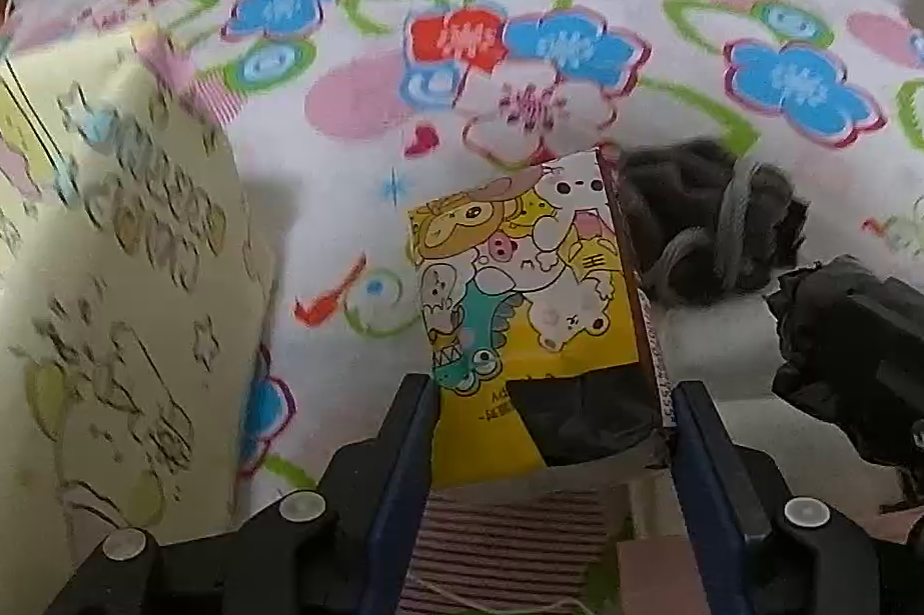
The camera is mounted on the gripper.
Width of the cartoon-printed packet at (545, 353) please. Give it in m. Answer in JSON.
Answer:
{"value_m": 0.044}
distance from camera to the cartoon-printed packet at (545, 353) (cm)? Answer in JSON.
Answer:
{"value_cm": 11.8}
